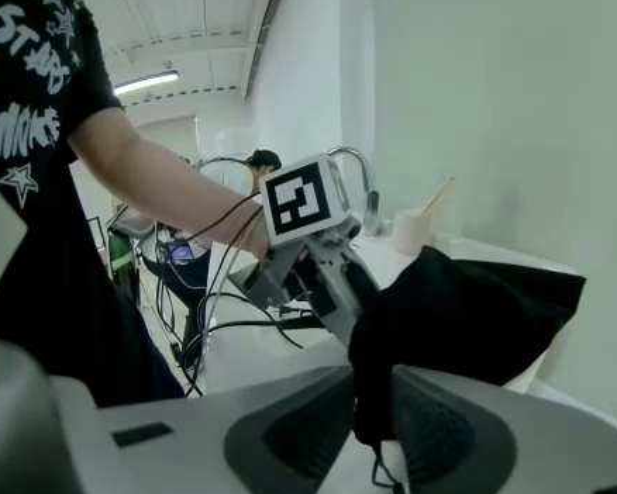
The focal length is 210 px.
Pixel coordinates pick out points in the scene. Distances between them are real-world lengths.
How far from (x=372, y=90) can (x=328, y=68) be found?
8.79 inches

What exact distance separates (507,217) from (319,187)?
0.501 metres

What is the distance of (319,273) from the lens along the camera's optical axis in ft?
0.573

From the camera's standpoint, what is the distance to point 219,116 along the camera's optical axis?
3.951 metres

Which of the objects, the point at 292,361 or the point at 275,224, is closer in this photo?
the point at 275,224

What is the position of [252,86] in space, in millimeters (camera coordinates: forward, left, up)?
(3298, 1082, 2715)

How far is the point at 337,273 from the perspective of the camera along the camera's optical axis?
18.1 centimetres

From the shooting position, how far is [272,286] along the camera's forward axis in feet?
0.688

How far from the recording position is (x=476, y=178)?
424mm

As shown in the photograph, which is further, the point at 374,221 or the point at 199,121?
the point at 199,121

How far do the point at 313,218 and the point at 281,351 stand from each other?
17.8 cm

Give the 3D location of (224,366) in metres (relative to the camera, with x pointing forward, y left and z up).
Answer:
(0.252, 0.113, -0.148)

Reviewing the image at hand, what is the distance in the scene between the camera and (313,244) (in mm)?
174

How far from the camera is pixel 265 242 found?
0.693 ft

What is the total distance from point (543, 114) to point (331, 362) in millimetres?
620

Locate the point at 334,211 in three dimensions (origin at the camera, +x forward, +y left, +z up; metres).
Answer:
(0.160, -0.019, 0.027)

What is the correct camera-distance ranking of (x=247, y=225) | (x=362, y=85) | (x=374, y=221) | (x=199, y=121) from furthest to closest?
(x=199, y=121)
(x=362, y=85)
(x=374, y=221)
(x=247, y=225)

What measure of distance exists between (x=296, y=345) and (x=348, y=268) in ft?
0.393

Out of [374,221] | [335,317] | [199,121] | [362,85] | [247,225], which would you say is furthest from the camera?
[199,121]

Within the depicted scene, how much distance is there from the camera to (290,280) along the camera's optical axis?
186 millimetres

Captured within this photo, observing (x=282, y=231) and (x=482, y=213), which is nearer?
(x=282, y=231)

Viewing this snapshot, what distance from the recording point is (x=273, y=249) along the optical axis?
183 millimetres

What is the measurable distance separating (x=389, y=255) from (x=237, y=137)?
138.2 centimetres
